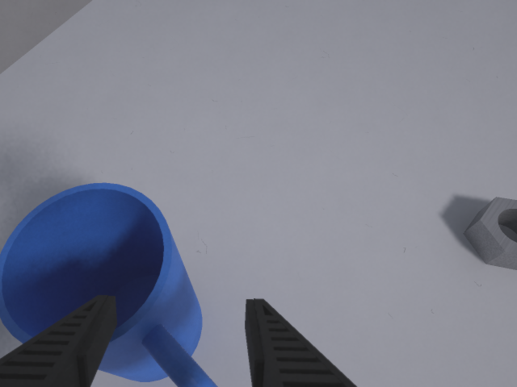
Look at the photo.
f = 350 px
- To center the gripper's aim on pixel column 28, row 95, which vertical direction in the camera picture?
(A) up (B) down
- A
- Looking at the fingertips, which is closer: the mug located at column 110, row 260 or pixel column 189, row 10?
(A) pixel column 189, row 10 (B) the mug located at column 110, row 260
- B
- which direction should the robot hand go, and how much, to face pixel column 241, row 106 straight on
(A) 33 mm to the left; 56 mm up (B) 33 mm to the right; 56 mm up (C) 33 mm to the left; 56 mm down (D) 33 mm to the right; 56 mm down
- B
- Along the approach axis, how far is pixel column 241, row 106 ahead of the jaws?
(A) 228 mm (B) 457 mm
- A
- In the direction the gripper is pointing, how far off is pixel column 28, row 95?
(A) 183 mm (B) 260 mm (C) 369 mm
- B
